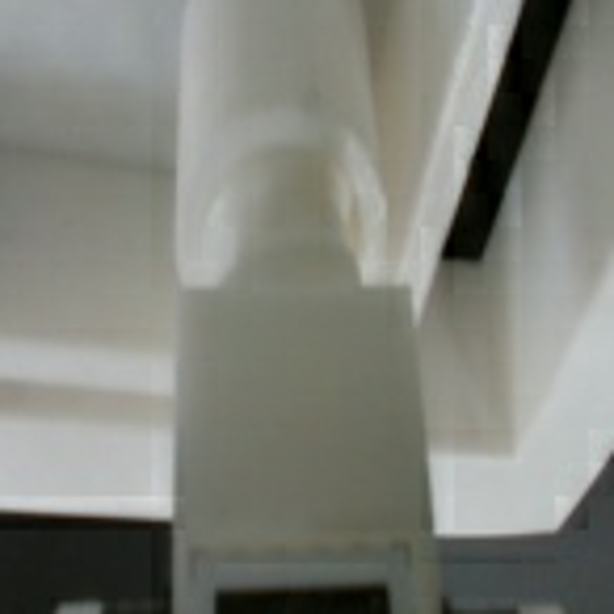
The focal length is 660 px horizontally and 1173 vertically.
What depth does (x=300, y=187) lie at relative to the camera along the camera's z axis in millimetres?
83

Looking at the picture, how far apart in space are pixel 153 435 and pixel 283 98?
0.206 ft

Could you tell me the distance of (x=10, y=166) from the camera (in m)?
0.128

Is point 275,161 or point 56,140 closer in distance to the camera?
point 275,161

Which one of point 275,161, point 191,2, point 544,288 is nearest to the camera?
point 275,161

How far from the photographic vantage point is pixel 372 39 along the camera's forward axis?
12.1 cm

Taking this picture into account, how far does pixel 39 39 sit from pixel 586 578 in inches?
7.96

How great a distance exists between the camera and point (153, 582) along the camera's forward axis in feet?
0.713

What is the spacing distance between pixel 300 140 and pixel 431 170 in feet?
0.095

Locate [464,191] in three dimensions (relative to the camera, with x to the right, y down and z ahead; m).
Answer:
(0.033, -0.014, 0.144)

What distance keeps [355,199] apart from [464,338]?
0.227 feet

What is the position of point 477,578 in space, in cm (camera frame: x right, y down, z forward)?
(5.8, 5.2, 23.1)

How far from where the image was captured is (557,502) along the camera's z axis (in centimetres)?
15.2

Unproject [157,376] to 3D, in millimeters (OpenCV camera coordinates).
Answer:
(-28, 7, 124)

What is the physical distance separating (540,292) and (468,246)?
0.88 inches

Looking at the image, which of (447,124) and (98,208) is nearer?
(447,124)

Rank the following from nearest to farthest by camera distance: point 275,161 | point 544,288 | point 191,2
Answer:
point 275,161
point 191,2
point 544,288

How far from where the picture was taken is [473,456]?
0.141 meters

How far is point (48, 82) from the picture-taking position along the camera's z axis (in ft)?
0.397

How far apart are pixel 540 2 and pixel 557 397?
0.138 feet

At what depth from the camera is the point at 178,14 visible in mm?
117

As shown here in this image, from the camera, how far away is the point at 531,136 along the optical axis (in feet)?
0.445

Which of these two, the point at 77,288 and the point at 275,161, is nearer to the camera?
the point at 275,161
